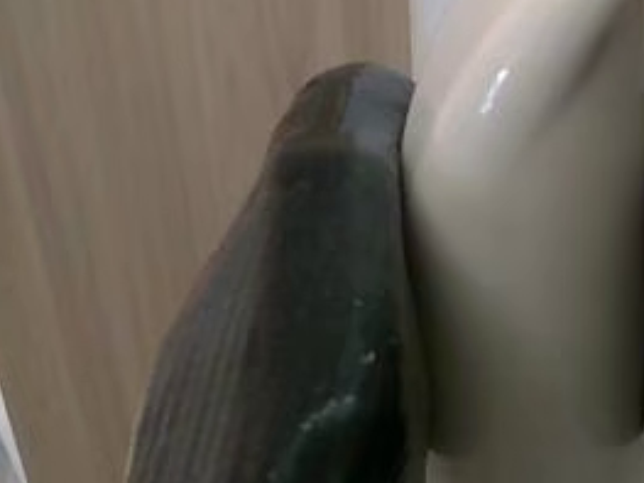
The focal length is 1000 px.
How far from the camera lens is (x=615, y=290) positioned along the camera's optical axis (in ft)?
0.236

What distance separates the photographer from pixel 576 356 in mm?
74

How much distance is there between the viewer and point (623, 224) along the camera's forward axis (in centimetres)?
6.9

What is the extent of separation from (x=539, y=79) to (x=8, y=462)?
1.268 meters

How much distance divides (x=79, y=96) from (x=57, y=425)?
0.327m

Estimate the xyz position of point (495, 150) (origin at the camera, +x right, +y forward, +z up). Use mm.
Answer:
(12, 65, 6)

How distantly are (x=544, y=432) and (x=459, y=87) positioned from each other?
3.0 cm

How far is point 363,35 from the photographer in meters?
0.961

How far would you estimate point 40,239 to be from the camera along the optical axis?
2.915ft

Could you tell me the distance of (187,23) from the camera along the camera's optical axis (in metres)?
0.863

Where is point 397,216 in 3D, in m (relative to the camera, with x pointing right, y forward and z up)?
(0.005, 0.067, 0.002)

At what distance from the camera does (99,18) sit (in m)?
0.823

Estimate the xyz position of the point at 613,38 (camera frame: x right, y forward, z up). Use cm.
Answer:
(1.9, 6.1, 1.3)

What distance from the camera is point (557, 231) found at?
0.224 ft

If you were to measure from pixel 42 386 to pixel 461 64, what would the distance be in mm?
940

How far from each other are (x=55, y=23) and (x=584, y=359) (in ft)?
2.598

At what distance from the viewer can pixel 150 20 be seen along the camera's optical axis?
84.6cm
